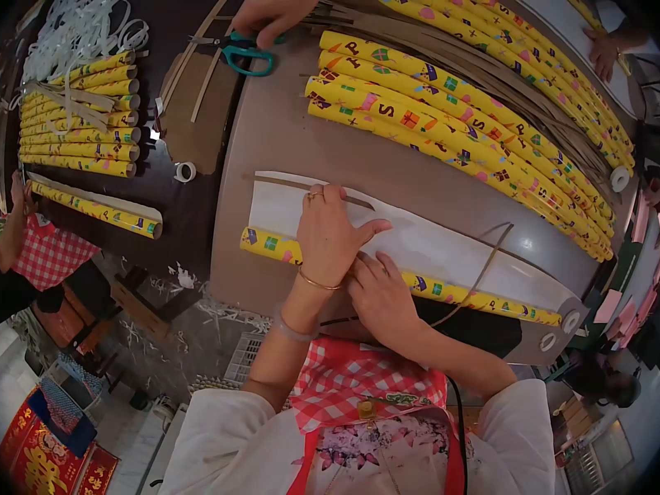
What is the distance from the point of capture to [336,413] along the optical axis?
225 mm

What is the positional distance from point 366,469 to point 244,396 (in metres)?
0.170

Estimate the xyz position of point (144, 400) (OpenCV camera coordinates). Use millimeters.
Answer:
(-2300, 1917, 2081)

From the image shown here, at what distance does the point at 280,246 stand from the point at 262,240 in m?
0.028

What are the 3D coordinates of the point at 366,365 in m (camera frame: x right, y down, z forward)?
(0.062, 0.198, 0.390)

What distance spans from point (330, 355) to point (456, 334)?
0.246 meters

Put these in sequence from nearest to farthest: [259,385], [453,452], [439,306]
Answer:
[453,452] → [259,385] → [439,306]

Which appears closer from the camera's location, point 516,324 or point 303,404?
point 303,404

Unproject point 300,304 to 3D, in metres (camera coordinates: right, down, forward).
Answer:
(-0.034, 0.066, 0.288)

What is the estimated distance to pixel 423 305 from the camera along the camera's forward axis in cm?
37.1

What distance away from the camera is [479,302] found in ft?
1.234

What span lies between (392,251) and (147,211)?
417mm

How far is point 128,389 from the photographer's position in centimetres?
191.6

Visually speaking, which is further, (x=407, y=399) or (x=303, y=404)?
(x=407, y=399)

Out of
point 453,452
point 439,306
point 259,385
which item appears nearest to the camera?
point 453,452

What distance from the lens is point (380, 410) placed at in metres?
0.247

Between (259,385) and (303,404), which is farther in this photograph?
(259,385)

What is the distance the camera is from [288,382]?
31.2cm

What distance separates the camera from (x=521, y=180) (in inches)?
10.65

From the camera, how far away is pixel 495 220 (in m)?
0.341

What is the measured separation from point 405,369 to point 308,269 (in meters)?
0.251

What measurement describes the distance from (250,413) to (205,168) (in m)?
0.343

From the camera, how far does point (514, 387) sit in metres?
0.231
